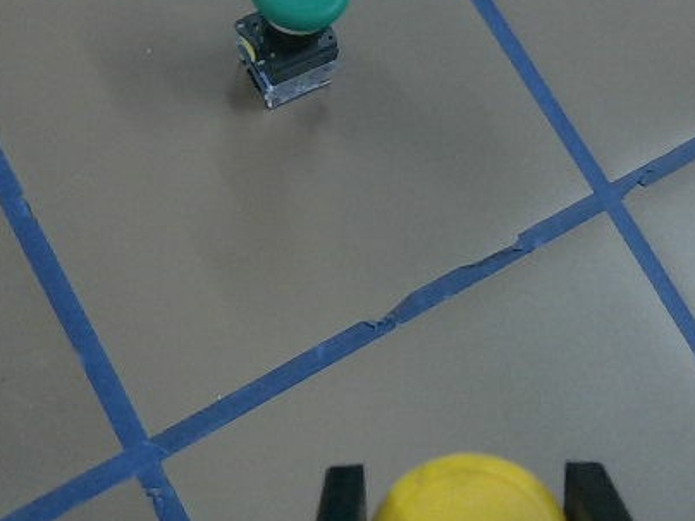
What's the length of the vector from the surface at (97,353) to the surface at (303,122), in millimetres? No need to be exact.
133
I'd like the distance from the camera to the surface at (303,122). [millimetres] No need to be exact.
366
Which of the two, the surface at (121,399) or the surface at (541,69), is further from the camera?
surface at (541,69)
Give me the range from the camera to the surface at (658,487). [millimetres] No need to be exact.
352
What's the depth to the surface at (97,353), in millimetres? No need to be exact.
332
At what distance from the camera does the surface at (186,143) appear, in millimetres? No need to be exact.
356
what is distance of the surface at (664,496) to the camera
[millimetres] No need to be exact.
352
